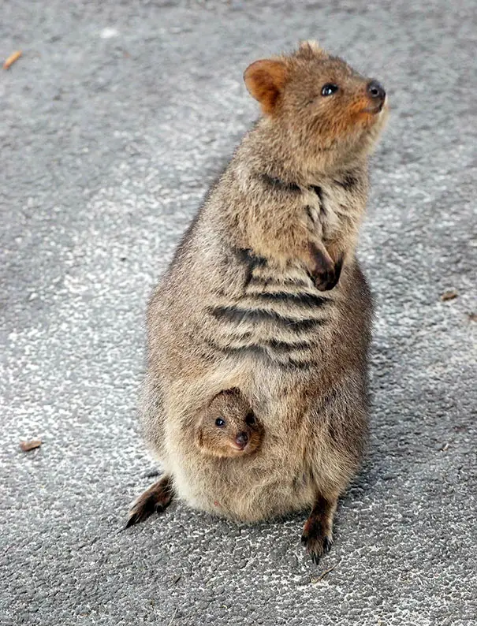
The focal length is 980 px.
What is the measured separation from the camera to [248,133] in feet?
11.5

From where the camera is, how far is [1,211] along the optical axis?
5355 mm

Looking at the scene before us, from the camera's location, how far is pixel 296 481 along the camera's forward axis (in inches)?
140

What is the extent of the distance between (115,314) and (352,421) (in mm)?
1578

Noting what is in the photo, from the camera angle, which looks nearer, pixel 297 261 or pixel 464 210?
pixel 297 261

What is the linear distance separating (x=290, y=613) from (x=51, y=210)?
2848mm

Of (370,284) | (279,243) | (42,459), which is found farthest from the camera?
(370,284)

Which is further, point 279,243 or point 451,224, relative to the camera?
point 451,224

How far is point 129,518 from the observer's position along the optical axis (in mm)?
3691

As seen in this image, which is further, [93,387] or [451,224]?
[451,224]

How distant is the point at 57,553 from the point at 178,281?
1.09 m

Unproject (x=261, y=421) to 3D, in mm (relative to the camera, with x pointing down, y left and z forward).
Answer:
(381, -80, 3434)

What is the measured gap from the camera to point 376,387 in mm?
4293

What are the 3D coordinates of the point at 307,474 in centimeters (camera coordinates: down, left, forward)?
(59, -25, 357)

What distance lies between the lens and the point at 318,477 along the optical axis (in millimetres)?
3576

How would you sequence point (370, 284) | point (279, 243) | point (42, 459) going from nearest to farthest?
point (279, 243), point (42, 459), point (370, 284)

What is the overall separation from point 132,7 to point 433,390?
4.00 metres

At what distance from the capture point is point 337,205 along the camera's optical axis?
10.9ft

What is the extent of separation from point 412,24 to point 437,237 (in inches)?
89.4

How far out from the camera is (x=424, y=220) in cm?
519

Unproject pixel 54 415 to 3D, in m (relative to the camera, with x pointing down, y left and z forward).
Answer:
(0.44, 0.79, 4.20)

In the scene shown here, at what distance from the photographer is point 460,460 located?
389 cm

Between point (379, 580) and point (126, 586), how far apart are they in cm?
89
